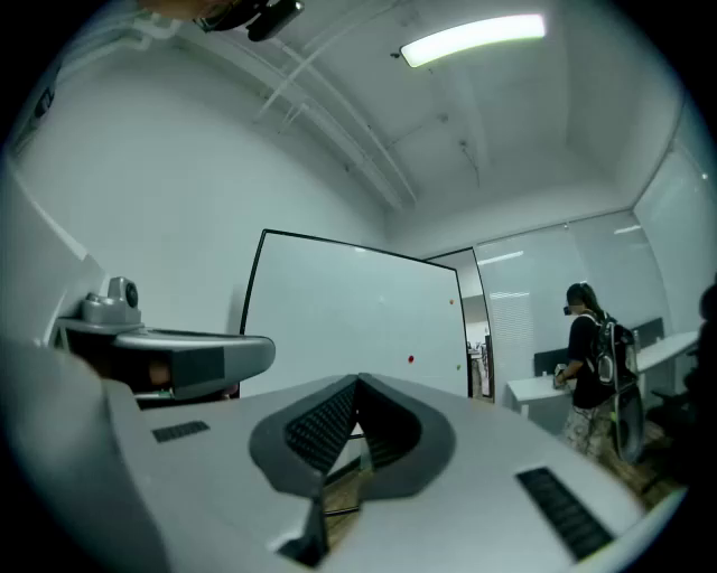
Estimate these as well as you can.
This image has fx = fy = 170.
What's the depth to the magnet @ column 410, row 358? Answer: From the lens, the magnet @ column 410, row 358 is about 76.6 cm away.
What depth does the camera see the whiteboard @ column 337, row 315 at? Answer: The range from the camera to the whiteboard @ column 337, row 315 is 70.6 cm.
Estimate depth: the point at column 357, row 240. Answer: The distance from the camera to the point at column 357, row 240 is 204.2 cm.
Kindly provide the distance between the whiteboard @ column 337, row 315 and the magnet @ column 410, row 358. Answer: The estimated distance from the magnet @ column 410, row 358 to the whiteboard @ column 337, row 315 is 41.4 cm.
